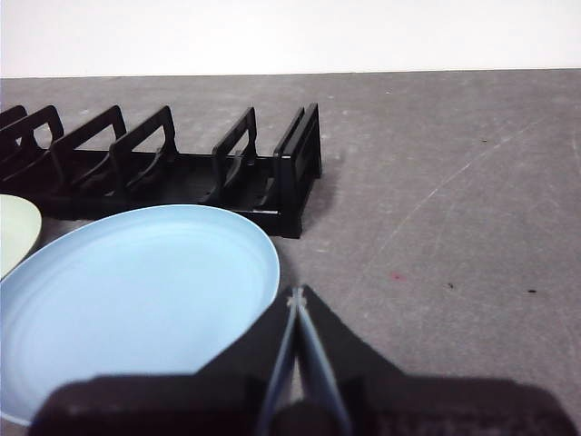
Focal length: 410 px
The fingertips would draw level with the blue plate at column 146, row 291 after a forward move of 157 mm.
Aligning the TCP with the blue plate requires a shift to the left.
